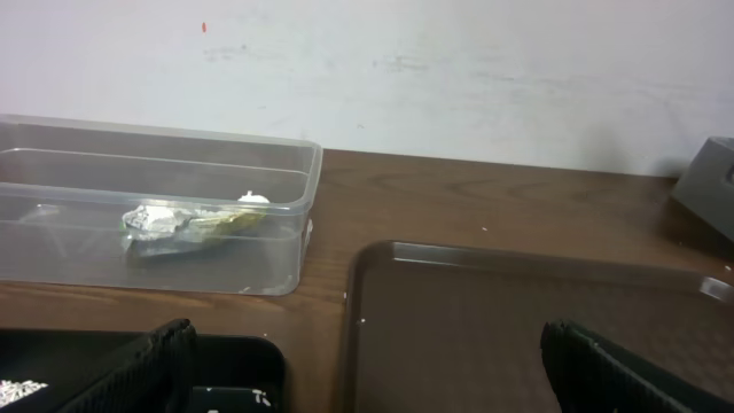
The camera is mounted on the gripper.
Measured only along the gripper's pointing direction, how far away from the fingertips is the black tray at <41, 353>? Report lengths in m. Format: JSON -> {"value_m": 0.097}
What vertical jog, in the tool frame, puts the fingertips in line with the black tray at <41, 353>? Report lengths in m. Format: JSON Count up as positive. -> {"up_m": -0.113}
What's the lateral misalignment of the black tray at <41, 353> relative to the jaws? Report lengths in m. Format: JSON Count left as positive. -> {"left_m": 0.207}
